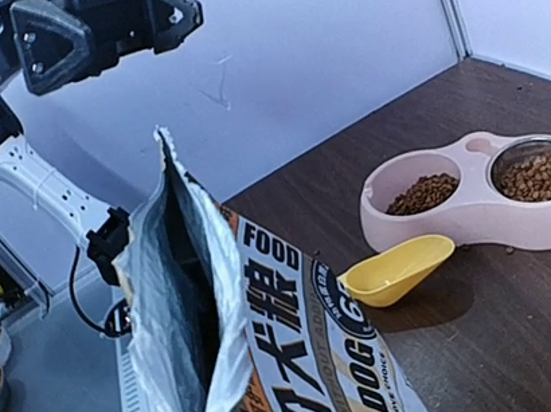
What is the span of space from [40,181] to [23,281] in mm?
330

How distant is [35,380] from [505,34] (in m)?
1.044

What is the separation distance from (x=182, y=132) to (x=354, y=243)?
15.17 inches

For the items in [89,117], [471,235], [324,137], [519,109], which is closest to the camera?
[471,235]

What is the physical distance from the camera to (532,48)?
28.01 inches

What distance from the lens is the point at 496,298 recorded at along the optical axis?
422 mm

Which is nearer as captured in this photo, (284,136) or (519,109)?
(519,109)

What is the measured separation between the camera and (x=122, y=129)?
75.6 centimetres

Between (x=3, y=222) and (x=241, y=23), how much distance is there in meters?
0.561

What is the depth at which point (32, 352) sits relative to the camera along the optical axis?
2.317 ft

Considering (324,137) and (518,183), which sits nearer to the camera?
(518,183)

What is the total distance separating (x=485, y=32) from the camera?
2.666 feet

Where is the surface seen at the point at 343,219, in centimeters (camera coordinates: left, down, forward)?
(-9.5, 1.8, 63.3)

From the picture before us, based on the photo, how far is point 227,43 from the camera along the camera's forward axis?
76.0cm

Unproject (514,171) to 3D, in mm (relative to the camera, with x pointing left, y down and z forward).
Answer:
(-295, -46, 513)

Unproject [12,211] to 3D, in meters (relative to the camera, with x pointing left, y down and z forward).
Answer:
(0.478, 0.004, 0.739)

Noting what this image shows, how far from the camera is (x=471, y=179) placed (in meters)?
0.501

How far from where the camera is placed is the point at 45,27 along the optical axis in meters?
0.234

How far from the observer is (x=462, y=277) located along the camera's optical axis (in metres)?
0.464

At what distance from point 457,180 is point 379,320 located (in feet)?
0.660

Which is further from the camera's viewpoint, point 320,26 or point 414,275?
point 320,26

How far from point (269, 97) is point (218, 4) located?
0.638 feet

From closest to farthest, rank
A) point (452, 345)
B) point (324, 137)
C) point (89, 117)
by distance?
point (452, 345)
point (89, 117)
point (324, 137)
